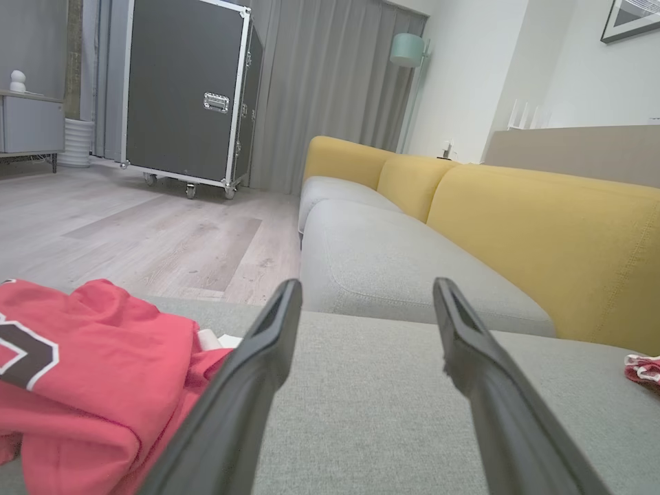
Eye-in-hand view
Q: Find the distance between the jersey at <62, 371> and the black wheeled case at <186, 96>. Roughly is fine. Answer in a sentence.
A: I'd say 251 cm.
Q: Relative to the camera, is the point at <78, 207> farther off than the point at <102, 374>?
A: Yes.
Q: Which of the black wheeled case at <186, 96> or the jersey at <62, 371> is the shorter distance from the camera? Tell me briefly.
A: The jersey, by the look of it.
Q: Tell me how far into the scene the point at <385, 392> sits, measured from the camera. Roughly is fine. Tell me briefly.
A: Looks like 30 cm.
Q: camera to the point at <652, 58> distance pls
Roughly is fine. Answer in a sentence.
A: I'd say 118 cm.
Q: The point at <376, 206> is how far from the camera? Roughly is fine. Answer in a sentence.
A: It's 173 cm away.
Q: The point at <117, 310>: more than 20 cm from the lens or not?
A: Yes.
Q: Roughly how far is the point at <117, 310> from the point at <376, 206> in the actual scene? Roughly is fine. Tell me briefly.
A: Roughly 152 cm in a straight line.
